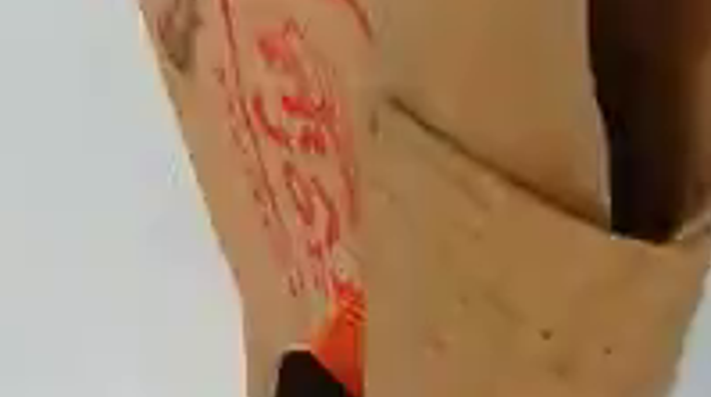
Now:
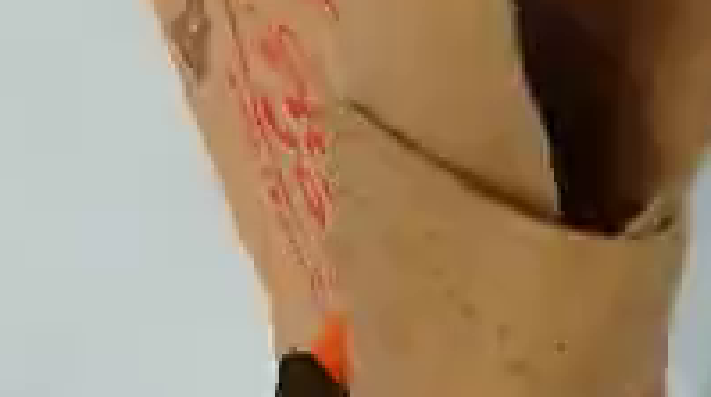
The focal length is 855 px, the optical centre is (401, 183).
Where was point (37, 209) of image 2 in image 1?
out of view
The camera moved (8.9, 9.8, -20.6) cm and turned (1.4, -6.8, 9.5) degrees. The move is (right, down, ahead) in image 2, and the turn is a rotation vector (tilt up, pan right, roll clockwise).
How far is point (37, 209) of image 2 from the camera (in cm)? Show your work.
In image 1: out of view, so can't triangulate
Depth by eye ~ 87.1 cm
